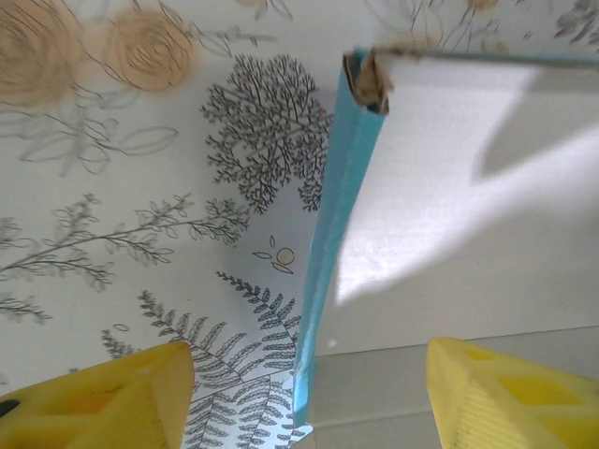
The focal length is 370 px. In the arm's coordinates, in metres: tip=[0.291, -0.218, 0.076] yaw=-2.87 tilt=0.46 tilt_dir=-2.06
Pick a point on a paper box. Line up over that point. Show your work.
Paper box: at (449, 187)
Where the gripper would land: (261, 291)
Gap right in the picture ≈ 0.087 m
Gap up in the picture ≈ 0.041 m
Picture right, in the arm's axes = (cos(yaw), sin(yaw)) = (cos(-2.87), sin(-2.87)) = (-0.963, -0.268)
Picture up, in the arm's axes = (-sin(yaw), cos(yaw)) = (0.268, -0.963)
Move = gap right × picture right + gap up × picture up = 0.087 × (-0.963, -0.268) + 0.041 × (0.268, -0.963) = (-0.073, -0.063) m
New position = tip + move = (0.291, -0.218) + (-0.073, -0.063) = (0.218, -0.281) m
Distance to move = √((-0.073)² + (-0.063)²) = 0.096 m
Already lined up (within 0.02 m)? 0.096 ≥ 0.02, so no
